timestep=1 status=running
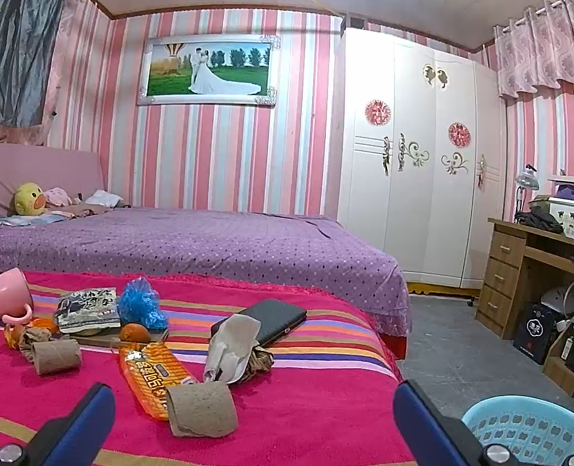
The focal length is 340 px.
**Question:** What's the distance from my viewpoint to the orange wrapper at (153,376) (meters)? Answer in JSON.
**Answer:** {"result_m": 0.32}

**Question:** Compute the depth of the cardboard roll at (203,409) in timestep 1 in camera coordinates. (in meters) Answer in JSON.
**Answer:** {"result_m": 0.25}

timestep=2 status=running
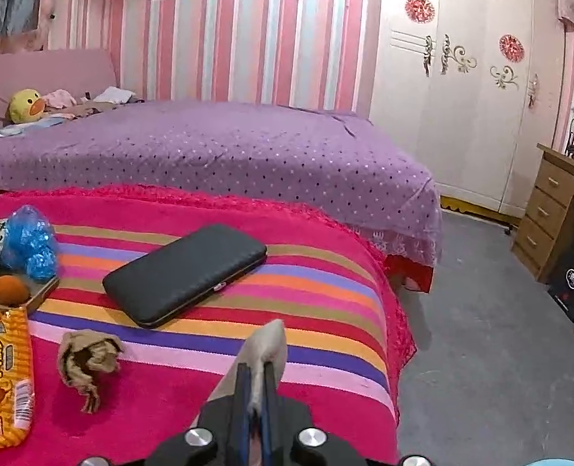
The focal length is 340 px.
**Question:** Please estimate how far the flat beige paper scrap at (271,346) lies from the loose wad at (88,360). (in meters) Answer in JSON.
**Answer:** {"result_m": 0.13}

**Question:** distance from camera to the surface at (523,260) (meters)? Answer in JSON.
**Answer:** {"result_m": 1.75}

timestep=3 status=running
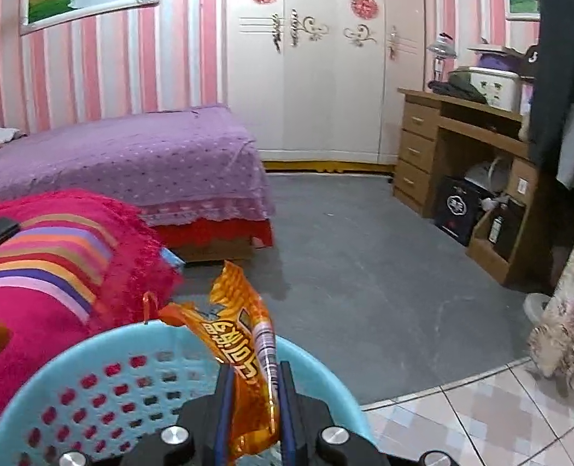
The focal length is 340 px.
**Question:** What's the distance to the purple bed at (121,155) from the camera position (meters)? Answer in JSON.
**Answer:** {"result_m": 0.98}

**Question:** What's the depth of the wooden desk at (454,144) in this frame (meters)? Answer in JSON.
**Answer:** {"result_m": 1.72}

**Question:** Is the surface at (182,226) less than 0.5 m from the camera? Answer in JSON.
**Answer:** {"result": false}

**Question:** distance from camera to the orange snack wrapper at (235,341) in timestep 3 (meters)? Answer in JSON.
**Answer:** {"result_m": 0.13}

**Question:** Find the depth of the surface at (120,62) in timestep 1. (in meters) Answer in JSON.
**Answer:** {"result_m": 2.86}

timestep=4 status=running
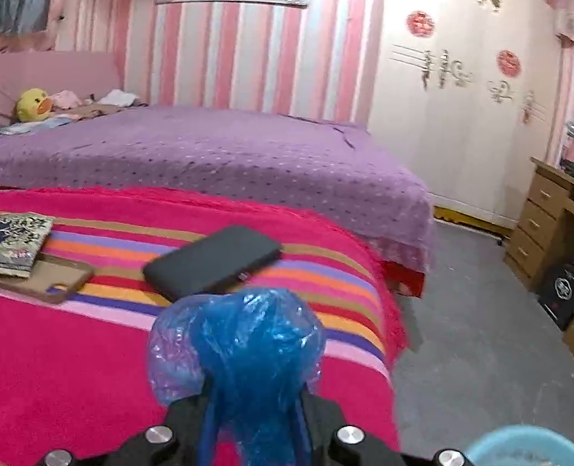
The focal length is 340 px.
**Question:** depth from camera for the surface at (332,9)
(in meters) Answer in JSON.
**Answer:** {"result_m": 2.43}

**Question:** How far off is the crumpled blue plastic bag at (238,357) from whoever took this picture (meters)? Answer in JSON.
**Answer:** {"result_m": 0.09}

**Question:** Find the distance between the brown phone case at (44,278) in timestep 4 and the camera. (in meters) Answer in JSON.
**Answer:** {"result_m": 0.30}

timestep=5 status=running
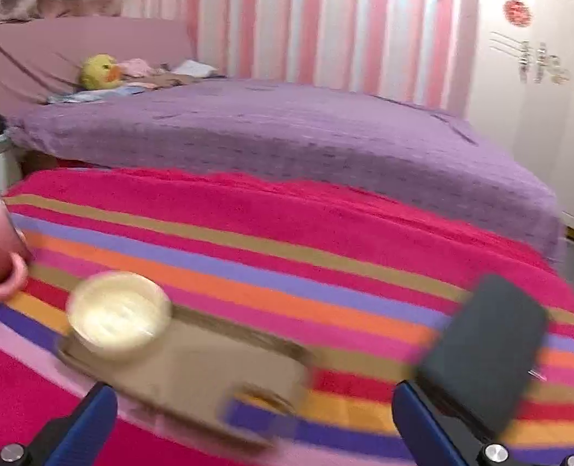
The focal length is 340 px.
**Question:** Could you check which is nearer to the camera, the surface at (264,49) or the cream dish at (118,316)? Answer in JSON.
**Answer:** {"result": "cream dish at (118,316)"}

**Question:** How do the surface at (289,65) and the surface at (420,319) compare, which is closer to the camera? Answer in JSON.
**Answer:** {"result": "surface at (420,319)"}

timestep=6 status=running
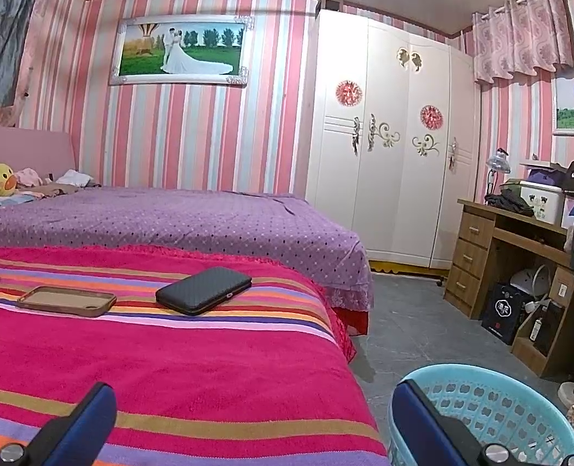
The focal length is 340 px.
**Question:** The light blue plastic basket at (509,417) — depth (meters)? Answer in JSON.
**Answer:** {"result_m": 0.33}

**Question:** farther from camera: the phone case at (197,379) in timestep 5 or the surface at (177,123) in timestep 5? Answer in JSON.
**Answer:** {"result": "surface at (177,123) in timestep 5"}

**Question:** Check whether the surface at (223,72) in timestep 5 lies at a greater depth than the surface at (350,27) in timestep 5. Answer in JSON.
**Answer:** {"result": true}

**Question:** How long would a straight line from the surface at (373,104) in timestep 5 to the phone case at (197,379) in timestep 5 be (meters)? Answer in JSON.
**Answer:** {"result_m": 1.82}

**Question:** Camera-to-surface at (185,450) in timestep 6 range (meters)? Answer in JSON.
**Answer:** {"result_m": 0.20}

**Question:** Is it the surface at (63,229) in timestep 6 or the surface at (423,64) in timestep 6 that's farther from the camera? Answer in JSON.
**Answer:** {"result": "surface at (423,64) in timestep 6"}

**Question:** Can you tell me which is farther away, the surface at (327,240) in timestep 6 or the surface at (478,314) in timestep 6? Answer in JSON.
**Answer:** {"result": "surface at (478,314) in timestep 6"}

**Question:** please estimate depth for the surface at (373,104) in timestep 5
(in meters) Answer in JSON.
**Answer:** {"result_m": 1.71}

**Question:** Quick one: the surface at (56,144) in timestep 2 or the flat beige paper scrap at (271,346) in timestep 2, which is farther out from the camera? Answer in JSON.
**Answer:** {"result": "surface at (56,144) in timestep 2"}

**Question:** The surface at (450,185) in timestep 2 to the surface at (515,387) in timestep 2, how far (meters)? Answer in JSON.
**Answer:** {"result_m": 1.74}

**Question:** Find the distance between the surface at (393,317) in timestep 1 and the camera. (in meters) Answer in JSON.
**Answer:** {"result_m": 1.18}

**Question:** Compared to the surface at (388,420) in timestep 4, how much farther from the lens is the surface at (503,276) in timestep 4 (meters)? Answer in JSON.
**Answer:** {"result_m": 1.52}

